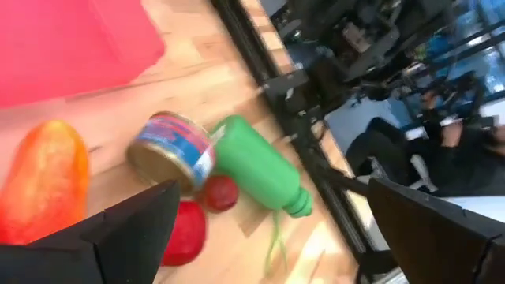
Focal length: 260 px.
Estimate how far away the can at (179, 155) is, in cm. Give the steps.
Real size ≈ 7.7 cm
Endpoints: (140, 132), (210, 173)
Apparent size = √((210 − 140)² + (173 − 132)²) = 81 px
Depth = focal length × real size / apparent size = 260 × 7.7 / 81 = 24.7 cm
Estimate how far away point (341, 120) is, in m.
2.69
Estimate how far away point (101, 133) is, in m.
0.26
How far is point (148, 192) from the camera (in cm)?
9.0
